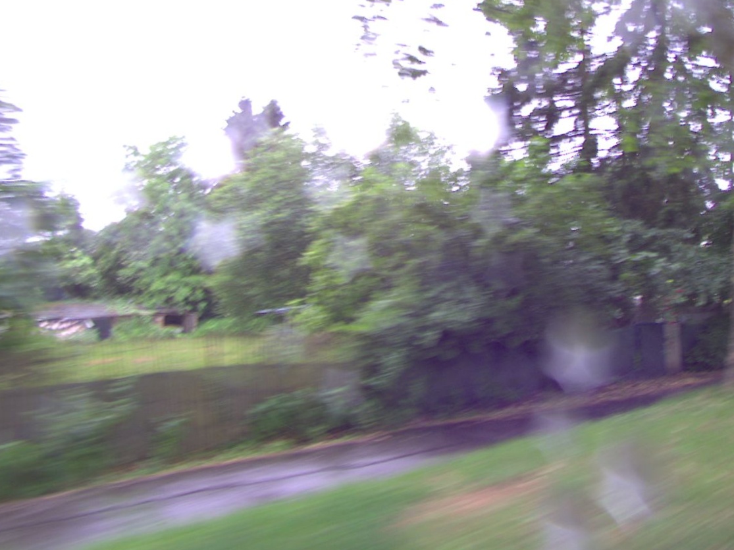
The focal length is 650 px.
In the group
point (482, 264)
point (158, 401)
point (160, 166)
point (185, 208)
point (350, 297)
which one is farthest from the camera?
point (160, 166)

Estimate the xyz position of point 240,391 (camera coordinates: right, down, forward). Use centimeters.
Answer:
(-205, 184, 1103)

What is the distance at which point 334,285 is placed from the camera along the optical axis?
16578mm

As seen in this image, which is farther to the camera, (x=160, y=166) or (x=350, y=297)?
(x=160, y=166)

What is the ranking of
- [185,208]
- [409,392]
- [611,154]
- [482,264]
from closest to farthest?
[409,392] → [482,264] → [611,154] → [185,208]

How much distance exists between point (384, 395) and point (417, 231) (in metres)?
4.64

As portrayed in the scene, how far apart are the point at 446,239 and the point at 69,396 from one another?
703 centimetres

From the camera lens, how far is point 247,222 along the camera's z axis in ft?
80.5

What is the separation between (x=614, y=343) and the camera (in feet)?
54.2

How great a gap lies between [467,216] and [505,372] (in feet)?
11.4

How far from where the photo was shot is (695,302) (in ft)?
62.2

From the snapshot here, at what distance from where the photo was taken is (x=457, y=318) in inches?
473

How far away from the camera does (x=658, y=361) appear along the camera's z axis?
57.0ft

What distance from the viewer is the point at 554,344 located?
581 inches

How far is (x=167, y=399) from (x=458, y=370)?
591cm

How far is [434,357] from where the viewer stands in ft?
42.4

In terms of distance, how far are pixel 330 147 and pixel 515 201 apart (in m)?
10.5

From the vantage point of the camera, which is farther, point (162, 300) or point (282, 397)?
point (162, 300)

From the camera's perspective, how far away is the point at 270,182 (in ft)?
73.7

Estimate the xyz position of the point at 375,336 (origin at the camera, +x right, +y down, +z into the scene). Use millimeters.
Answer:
(181, 1124, 12450)

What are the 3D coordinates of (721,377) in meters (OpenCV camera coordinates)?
(4.86, 1.36, 8.50)

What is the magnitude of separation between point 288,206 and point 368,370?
11.6m

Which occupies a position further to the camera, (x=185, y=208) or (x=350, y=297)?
(x=185, y=208)
